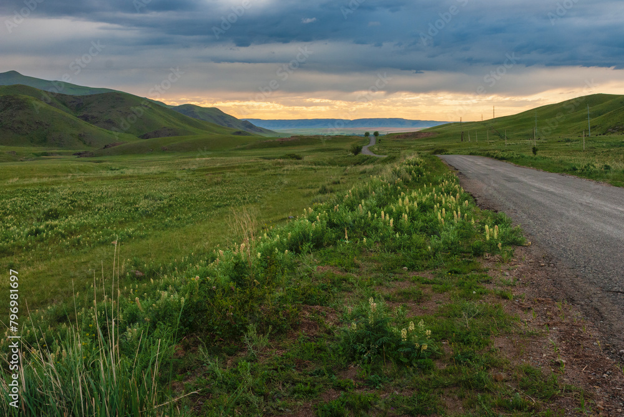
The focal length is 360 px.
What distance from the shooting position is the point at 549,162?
91.6 feet

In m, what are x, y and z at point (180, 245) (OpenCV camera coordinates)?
(-5.04, 1.41, 13.73)

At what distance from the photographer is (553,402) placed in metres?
3.48

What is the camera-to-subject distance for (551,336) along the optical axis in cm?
462

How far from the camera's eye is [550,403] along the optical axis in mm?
3473

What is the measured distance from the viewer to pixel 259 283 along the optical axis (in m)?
6.27

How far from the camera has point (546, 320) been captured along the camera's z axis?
5.05 m

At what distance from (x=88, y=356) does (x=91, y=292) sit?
22.1ft

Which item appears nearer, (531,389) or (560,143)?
(531,389)

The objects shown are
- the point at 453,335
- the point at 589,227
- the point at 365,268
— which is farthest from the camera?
the point at 589,227

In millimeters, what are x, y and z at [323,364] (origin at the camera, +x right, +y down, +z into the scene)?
(139, 1885, 4324)

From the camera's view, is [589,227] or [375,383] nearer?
[375,383]

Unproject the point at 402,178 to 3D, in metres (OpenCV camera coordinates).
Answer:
(4.69, -1.56, 18.69)

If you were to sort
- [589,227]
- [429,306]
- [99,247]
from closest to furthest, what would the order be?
[429,306] < [589,227] < [99,247]

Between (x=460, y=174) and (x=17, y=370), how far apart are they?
2438cm

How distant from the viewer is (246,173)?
136 feet

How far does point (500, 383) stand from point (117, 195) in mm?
26089

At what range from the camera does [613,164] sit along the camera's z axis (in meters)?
23.0

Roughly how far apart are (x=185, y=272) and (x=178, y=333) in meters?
4.29

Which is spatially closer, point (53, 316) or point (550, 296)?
point (550, 296)

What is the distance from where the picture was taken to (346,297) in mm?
6180

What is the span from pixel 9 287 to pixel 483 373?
12.2m

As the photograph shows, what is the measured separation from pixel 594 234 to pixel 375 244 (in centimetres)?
532
